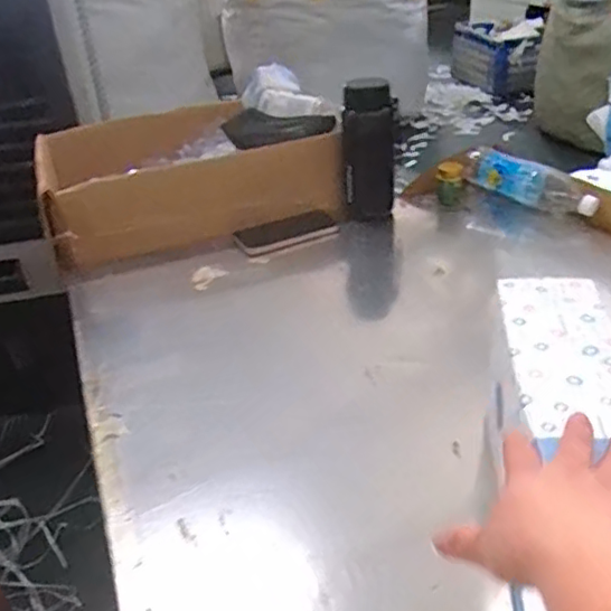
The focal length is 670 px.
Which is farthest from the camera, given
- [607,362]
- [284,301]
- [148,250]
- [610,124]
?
[610,124]

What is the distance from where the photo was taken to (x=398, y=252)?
3.549 feet

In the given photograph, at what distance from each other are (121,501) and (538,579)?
422 mm

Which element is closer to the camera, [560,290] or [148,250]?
[560,290]

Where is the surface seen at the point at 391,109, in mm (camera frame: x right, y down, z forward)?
(129, -297, 1003)

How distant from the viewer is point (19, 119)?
1.393 m

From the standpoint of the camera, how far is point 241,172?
112.7 cm

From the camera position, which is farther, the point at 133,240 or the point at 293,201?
the point at 293,201

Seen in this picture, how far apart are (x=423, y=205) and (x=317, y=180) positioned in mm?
203

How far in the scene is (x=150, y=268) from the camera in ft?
3.320

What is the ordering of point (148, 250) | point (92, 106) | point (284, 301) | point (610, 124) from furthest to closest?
point (610, 124), point (92, 106), point (148, 250), point (284, 301)

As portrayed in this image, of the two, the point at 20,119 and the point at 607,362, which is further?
the point at 20,119

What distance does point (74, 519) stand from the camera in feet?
5.104

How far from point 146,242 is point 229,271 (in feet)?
0.614

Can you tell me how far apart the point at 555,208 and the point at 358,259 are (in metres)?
0.310

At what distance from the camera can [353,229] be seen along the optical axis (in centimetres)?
107.4

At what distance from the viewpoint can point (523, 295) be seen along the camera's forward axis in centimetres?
58.3

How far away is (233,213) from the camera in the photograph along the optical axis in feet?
3.786

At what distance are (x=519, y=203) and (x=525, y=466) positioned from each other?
28.68 inches

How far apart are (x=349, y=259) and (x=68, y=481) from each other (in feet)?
3.816

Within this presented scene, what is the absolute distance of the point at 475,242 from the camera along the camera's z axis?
1103mm

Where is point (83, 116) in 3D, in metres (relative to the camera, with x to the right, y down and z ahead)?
(-0.449, -0.381, 1.343)

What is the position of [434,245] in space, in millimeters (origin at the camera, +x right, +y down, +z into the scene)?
(219, -101, 1124)
